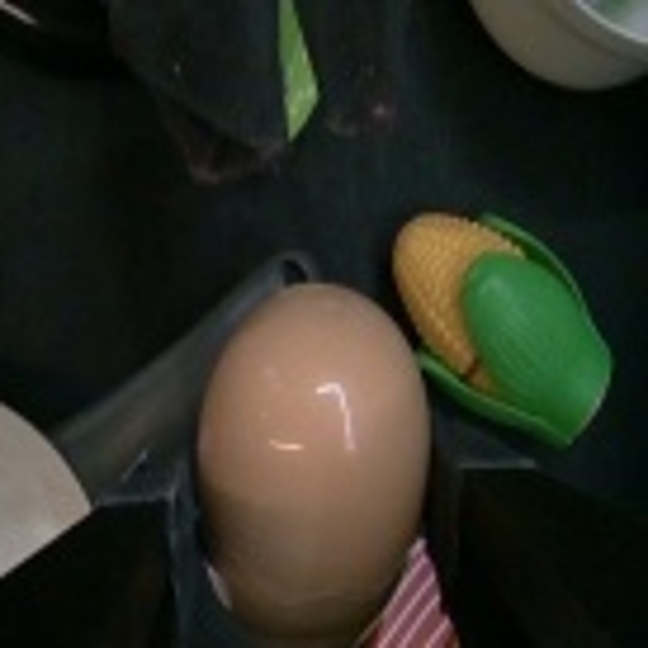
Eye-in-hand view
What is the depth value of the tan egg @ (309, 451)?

approx. 112 millimetres

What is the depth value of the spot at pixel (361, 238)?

approx. 289 millimetres

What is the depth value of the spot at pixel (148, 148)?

approx. 273 millimetres

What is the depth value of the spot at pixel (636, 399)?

approx. 311 millimetres

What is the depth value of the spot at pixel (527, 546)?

approx. 95 millimetres

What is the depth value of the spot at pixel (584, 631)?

approx. 81 millimetres

